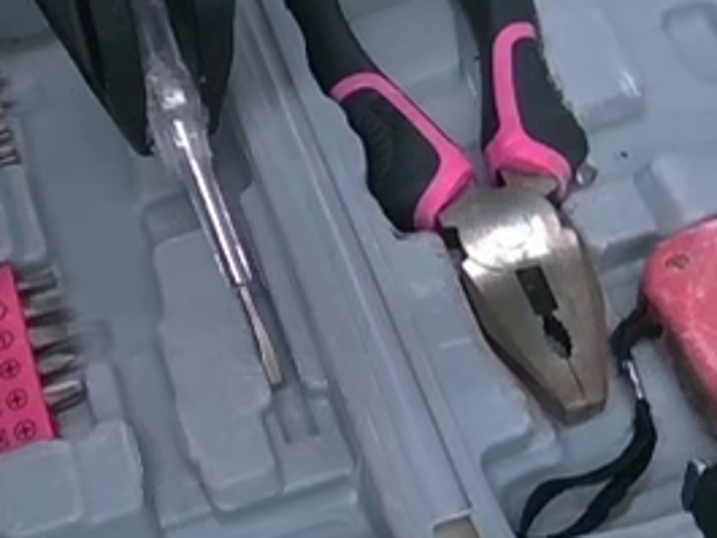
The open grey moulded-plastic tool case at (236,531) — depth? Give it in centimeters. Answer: 21.3
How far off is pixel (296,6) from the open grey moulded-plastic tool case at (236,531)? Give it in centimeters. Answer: 13.6
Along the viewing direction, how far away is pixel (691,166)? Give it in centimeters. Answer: 24.9
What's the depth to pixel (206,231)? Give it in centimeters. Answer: 23.7
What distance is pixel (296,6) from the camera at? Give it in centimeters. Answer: 27.8
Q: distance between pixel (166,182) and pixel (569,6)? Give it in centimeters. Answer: 10.6
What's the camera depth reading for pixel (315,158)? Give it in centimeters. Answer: 25.3
